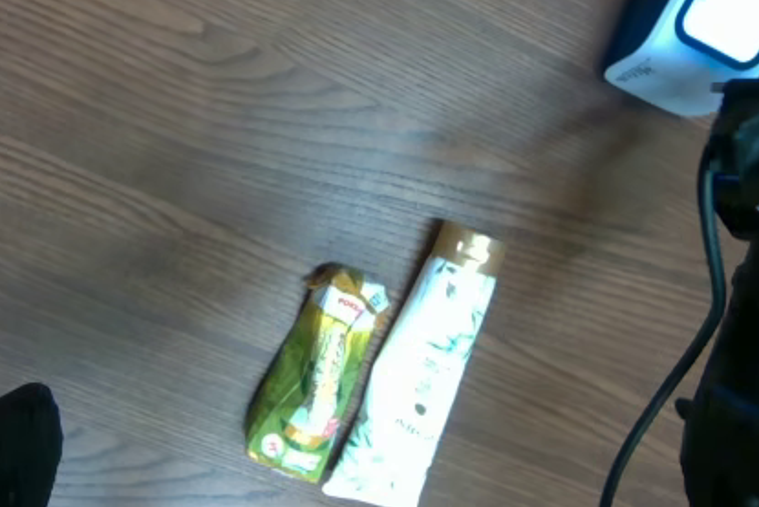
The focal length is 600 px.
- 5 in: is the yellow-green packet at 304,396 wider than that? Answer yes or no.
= no
